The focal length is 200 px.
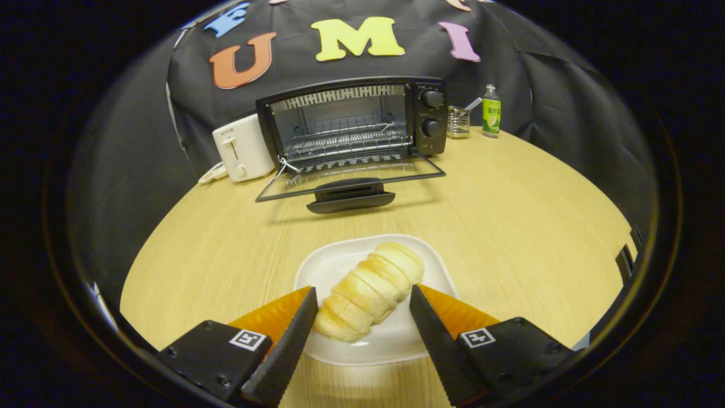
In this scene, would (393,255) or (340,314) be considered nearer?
(340,314)

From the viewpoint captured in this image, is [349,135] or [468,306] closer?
[468,306]

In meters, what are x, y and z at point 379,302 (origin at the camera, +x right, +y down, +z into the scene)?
(0.012, 0.078, 0.121)

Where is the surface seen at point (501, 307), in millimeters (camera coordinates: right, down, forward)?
(124, 103, 116)

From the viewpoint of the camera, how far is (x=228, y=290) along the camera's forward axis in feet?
0.522

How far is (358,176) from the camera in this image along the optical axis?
328 millimetres

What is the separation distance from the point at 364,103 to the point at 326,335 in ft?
1.767

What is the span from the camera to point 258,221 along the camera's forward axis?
26.0 centimetres

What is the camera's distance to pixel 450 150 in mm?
410

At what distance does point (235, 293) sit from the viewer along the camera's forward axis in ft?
0.513

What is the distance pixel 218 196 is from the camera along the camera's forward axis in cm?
35.7

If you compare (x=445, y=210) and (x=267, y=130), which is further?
(x=267, y=130)

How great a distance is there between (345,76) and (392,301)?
0.766m

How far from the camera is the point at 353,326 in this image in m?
0.110

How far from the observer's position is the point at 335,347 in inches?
4.36

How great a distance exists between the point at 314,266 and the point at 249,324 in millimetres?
111

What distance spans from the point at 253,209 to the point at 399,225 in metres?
0.234
